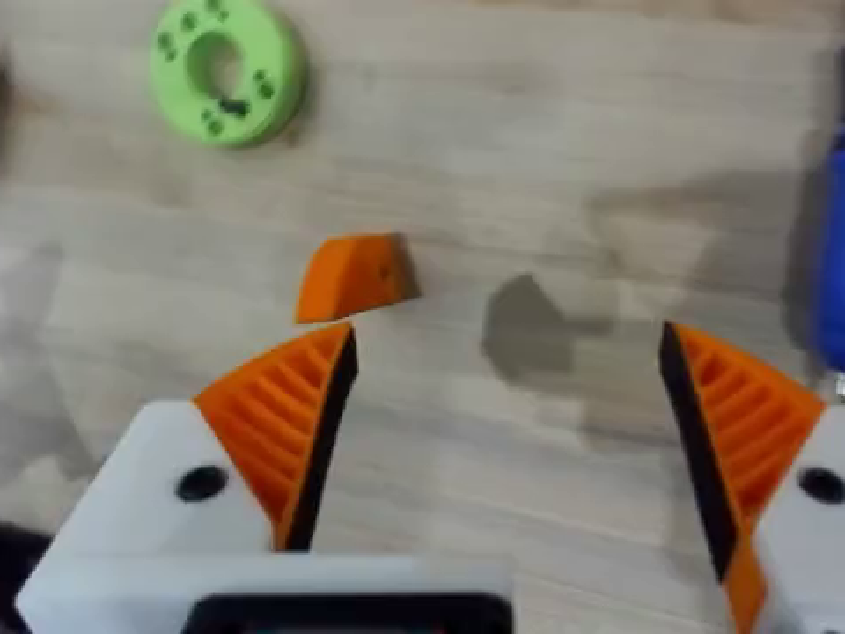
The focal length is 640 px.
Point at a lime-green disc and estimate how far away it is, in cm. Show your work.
Position in the image: (233, 117)
Edge pixels: (152, 73), (305, 73)
Apparent span = 305 - 152 = 153 px
Physical span ≈ 9.0 cm
Depth = focal length * physical span / apparent span = 640 * 9.0 / 153 = 37.6 cm
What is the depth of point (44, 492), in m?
0.447
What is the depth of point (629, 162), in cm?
34.5
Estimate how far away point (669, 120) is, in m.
0.338
